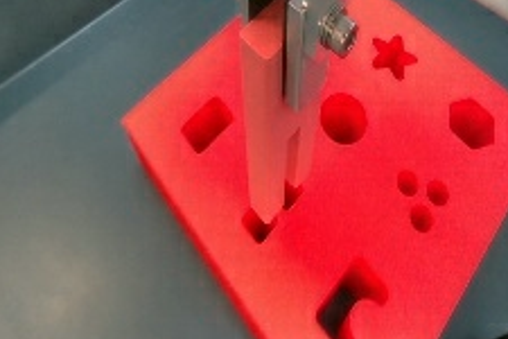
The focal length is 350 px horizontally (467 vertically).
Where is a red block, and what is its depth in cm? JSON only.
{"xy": [421, 157], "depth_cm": 24.7}
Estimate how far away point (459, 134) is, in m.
0.287
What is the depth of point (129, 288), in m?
0.260
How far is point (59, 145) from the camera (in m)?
0.312
